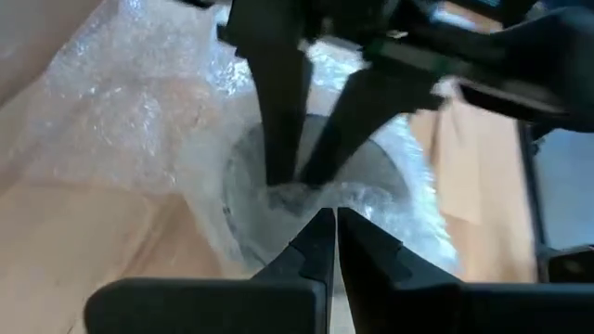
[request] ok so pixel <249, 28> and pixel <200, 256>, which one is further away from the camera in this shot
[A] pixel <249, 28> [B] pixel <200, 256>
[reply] [B] pixel <200, 256>
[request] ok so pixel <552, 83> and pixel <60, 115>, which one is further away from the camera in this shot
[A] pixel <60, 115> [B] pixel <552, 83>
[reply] [A] pixel <60, 115>
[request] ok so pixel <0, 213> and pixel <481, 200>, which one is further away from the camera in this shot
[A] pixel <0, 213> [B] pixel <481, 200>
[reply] [B] pixel <481, 200>
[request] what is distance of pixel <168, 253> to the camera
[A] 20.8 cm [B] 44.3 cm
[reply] [A] 20.8 cm
